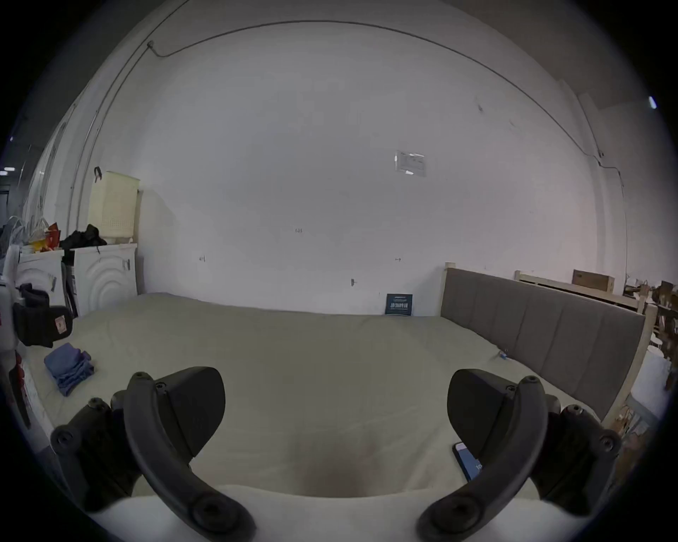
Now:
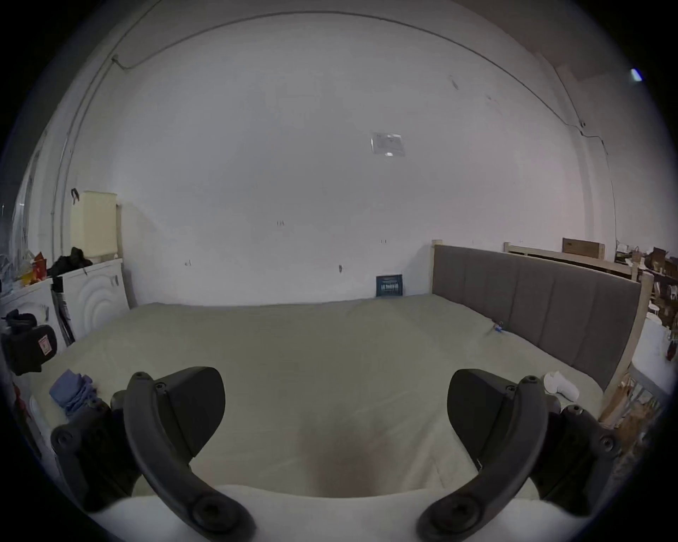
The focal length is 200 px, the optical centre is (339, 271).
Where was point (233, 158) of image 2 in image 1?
[258, 161]
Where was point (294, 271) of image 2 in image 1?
[306, 279]
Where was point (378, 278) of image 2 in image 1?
[389, 296]
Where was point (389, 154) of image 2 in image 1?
[409, 172]
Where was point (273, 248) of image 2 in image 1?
[288, 255]
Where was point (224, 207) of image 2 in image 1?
[243, 208]
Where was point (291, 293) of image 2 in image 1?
[300, 300]
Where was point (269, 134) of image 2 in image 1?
[295, 142]
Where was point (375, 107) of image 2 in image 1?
[401, 126]
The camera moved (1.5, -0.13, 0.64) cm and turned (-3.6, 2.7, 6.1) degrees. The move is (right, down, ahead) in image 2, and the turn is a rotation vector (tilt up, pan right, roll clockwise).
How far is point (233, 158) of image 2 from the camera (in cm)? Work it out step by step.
Match in image 1: (258, 161)
Lens distortion: too large to triangulate
Depth by eye: about 97.0 cm
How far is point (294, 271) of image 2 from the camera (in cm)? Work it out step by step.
Match in image 1: (306, 279)
Lens distortion: small
Corrected for the turn = (306, 279) rotated by (3.6, -2.7, -6.1) degrees = (297, 270)
Parallax in x = 297 - 294 = 3 px, too small to triangulate
Depth by eye: about 114.4 cm
